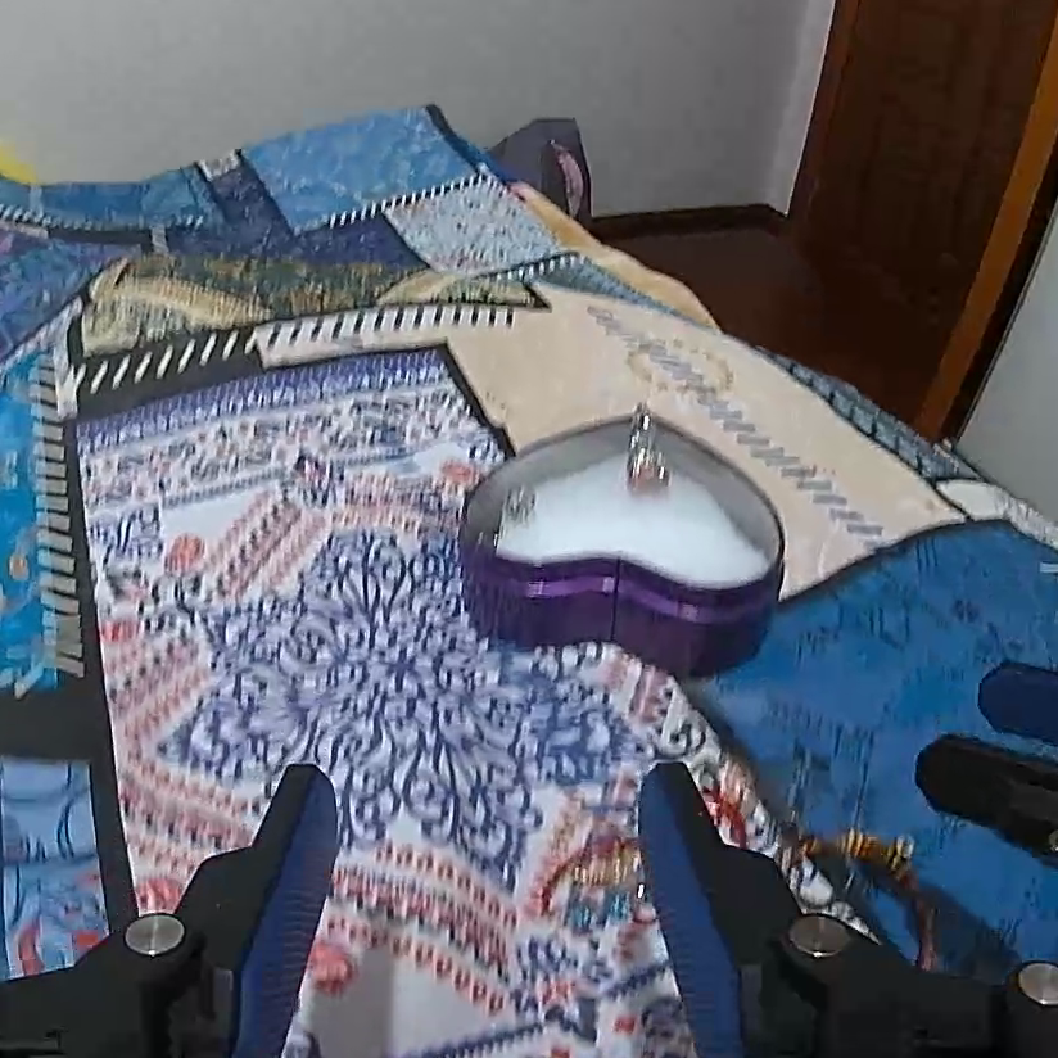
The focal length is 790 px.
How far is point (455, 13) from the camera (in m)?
1.277
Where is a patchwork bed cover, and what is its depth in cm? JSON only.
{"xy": [230, 528], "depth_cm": 27.6}
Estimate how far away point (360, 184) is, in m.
0.684
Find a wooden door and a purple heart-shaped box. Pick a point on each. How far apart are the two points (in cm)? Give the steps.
Wooden door: pixel (977, 17), depth: about 120.5 cm
Purple heart-shaped box: pixel (623, 574), depth: about 22.7 cm
Difference across the image: about 171.4 cm
Depth difference = 120.5 - 22.7 = 97.8 cm
Distance = sqrt(difference across the image^2 + depth difference^2) = sqrt(171.4^2 + 97.8^2) = 197.3 cm
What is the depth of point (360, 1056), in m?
0.137
